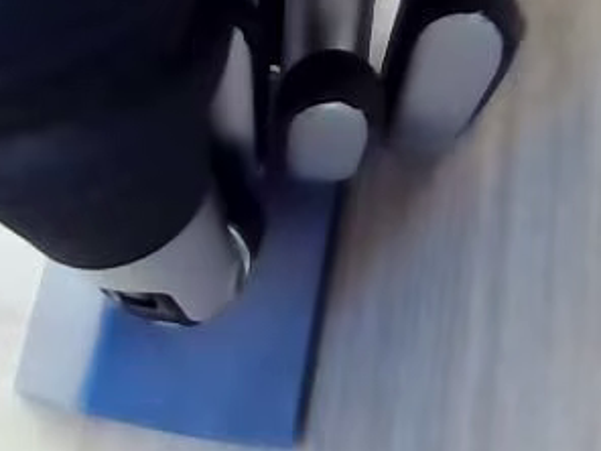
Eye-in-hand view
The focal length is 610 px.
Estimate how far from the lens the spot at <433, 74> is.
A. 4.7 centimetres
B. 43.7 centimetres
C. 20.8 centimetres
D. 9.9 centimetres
D
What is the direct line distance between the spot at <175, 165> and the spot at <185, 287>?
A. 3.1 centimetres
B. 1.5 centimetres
A
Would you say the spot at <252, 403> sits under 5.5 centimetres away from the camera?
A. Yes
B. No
B
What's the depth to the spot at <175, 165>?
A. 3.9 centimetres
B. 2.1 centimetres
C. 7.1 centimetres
C
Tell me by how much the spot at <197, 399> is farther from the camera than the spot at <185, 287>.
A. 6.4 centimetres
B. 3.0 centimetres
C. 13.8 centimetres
B
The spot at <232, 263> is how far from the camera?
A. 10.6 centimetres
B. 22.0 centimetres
A
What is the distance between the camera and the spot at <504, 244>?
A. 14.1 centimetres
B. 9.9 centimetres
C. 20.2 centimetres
B
